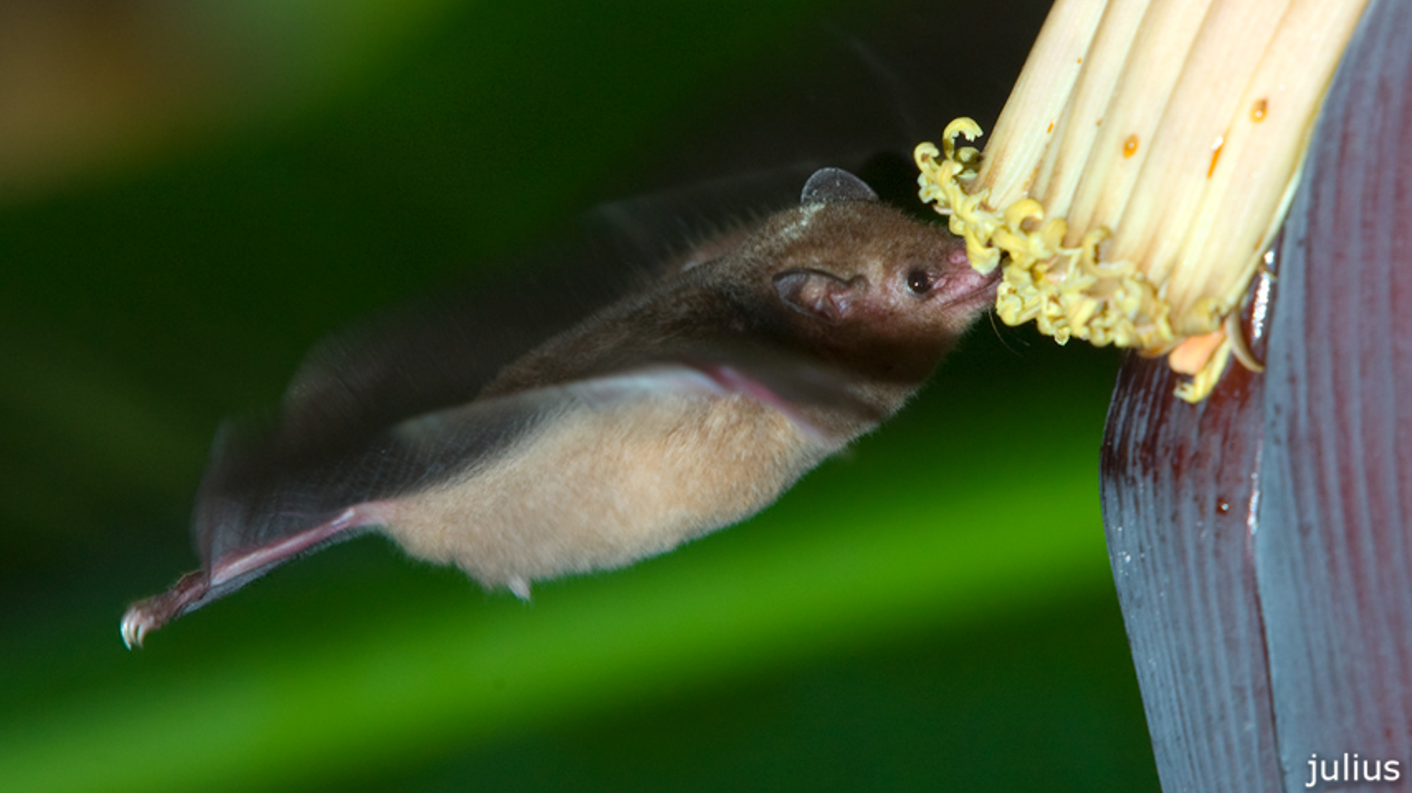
Q: How far is the nectar-feeding bat at pixel column 597, row 413 from me, looking through this camera? Measure in centimetres. Reply in plain English.
A: Around 19.5 cm.
